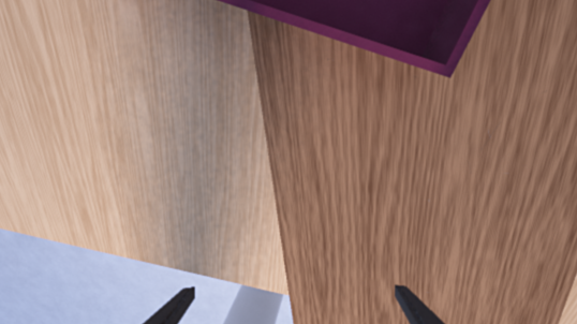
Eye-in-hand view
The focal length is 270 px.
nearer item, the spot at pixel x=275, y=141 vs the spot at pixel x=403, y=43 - the spot at pixel x=403, y=43
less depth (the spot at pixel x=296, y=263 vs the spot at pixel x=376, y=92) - the spot at pixel x=376, y=92
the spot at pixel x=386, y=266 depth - 20.9 cm
